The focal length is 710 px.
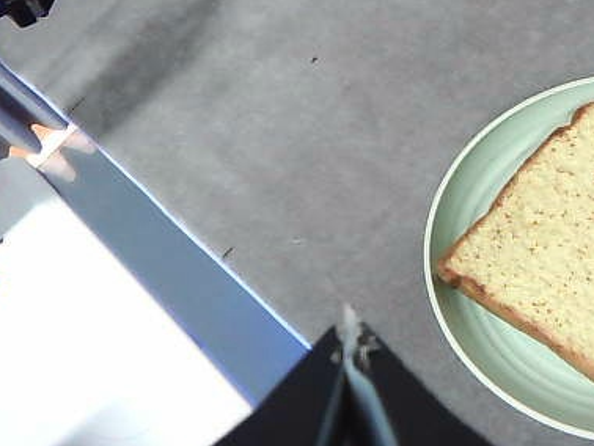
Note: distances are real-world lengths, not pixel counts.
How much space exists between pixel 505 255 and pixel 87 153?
1.124ft

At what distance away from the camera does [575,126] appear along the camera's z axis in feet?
1.23

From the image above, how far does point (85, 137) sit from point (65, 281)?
126 mm

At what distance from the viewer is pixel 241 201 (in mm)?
476

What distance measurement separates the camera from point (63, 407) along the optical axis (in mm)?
456

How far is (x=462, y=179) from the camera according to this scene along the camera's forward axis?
40.1 cm

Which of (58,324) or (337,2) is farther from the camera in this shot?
(337,2)

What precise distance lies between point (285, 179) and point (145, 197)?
110mm

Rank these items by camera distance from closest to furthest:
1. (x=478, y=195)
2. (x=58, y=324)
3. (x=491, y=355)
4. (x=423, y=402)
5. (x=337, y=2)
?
(x=423, y=402)
(x=491, y=355)
(x=478, y=195)
(x=58, y=324)
(x=337, y=2)

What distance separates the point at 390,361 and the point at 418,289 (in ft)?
0.95

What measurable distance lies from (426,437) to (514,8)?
0.42 metres

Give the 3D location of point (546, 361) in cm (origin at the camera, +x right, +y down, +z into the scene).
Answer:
(12.3, 6.9, 34.5)

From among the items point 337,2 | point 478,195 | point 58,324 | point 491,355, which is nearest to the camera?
point 491,355

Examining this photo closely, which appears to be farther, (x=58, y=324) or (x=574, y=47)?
(x=58, y=324)

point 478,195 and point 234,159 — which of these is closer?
point 478,195

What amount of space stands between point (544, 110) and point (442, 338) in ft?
0.46

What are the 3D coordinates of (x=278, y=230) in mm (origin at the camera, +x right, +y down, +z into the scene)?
(-11, 4, 453)

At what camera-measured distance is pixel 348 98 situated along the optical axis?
47.9cm

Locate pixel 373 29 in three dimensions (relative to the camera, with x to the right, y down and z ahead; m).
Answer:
(0.054, -0.139, 0.499)

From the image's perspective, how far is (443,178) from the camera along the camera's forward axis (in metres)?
0.39

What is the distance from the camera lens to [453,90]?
1.462 ft

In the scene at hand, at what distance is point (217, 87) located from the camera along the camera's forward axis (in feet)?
1.76

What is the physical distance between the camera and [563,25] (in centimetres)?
43.5
